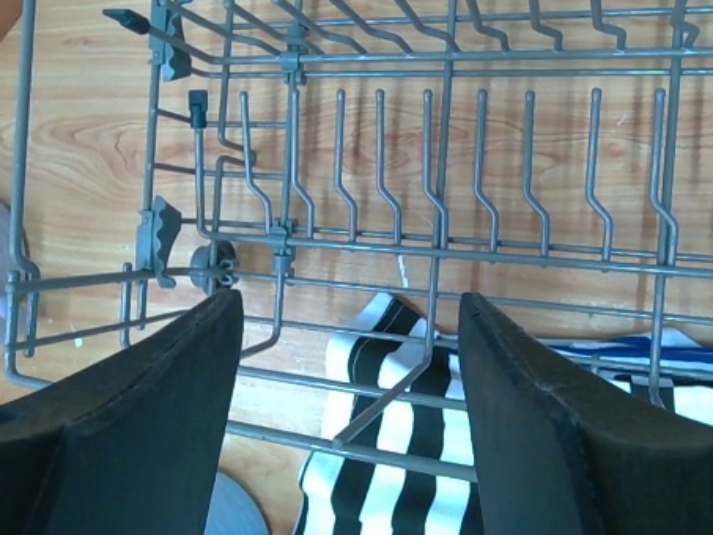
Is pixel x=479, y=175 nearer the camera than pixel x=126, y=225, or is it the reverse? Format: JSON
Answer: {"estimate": "pixel x=479, y=175"}
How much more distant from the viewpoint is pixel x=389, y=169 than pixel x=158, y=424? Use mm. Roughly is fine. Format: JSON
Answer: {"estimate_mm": 268}
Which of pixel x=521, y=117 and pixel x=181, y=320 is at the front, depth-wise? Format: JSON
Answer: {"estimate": "pixel x=181, y=320"}
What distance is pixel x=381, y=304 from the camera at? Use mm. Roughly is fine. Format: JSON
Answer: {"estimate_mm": 366}
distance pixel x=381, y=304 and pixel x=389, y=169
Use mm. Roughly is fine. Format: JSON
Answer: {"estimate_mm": 81}
